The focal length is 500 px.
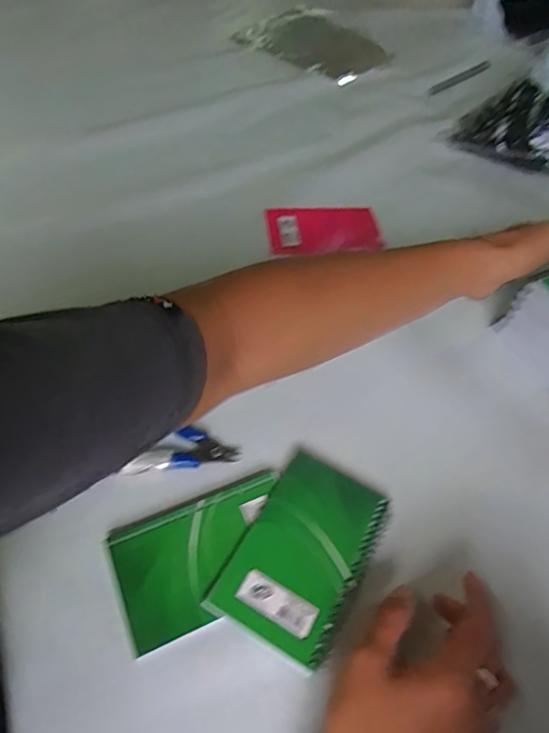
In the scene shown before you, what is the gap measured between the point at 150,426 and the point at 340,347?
16.3cm

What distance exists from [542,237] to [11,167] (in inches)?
25.69

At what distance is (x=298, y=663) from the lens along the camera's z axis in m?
0.309

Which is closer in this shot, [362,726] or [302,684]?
[362,726]

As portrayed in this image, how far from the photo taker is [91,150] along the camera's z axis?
655mm

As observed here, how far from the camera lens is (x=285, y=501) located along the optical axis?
36.6cm

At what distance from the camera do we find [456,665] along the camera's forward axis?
0.269m

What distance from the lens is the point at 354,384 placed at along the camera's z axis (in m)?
0.438

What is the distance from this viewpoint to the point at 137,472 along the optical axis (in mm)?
381

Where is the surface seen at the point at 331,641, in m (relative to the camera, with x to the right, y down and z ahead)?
(0.036, 0.174, 0.316)

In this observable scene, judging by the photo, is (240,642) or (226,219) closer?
(240,642)

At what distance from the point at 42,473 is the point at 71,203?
474 millimetres

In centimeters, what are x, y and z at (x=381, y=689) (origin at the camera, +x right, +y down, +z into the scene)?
(5.7, 17.2, 26.6)

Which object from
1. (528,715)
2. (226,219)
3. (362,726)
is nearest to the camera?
(362,726)

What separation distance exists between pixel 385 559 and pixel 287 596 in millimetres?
77

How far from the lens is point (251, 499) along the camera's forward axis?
375 millimetres

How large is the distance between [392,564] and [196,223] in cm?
47.0

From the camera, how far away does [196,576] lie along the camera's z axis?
0.337m

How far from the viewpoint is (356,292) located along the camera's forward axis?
323 millimetres

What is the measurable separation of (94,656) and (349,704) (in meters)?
0.157

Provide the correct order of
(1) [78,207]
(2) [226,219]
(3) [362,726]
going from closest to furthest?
(3) [362,726], (1) [78,207], (2) [226,219]

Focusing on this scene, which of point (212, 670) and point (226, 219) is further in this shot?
point (226, 219)

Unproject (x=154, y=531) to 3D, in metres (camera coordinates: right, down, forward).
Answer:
(-0.086, 0.118, 0.355)
